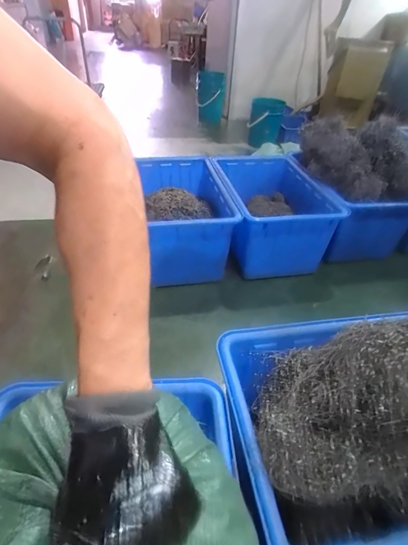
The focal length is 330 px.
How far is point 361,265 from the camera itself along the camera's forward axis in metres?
1.71

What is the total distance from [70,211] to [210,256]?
3.509 ft

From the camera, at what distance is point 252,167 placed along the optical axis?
1741 millimetres

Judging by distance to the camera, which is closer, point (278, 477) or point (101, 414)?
point (101, 414)

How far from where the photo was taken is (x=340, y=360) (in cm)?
63.5

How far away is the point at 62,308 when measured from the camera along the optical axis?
1.32 metres

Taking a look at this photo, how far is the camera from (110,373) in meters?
0.26

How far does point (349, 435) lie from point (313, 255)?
0.94 metres

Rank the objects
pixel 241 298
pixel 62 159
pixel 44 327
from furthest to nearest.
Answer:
pixel 241 298 → pixel 44 327 → pixel 62 159

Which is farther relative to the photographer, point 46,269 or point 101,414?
point 46,269

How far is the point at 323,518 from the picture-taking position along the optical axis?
0.66 metres

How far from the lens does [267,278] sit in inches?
59.31

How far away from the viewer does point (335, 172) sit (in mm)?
1597

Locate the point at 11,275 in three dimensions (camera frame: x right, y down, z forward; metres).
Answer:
(-0.880, 0.013, 1.490)

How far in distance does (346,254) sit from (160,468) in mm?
1535

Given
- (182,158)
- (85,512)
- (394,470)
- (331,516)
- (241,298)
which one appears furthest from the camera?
(182,158)

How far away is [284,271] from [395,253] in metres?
0.72

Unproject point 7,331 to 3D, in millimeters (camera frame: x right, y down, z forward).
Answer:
(-739, 221, 1225)

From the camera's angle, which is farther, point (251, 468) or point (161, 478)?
point (251, 468)

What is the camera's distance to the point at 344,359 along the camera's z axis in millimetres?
630

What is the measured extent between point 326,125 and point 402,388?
4.319 feet

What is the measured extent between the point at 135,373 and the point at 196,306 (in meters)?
1.12

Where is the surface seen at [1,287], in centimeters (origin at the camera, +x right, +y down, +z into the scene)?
(-88.3, 6.4, 141.9)
